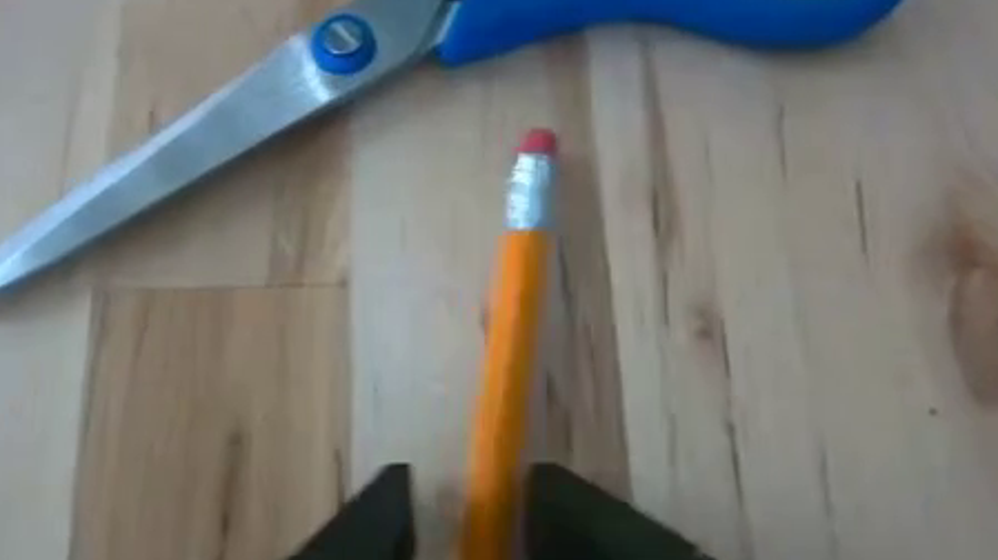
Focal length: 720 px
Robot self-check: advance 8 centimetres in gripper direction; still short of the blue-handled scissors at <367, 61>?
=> No.
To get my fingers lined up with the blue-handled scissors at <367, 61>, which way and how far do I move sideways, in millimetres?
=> left: 19
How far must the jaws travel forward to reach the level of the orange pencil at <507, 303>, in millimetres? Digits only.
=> 18
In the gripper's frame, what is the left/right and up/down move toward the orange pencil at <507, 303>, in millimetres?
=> right: 4; up: 26
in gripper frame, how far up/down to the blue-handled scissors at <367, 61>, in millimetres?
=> up: 64
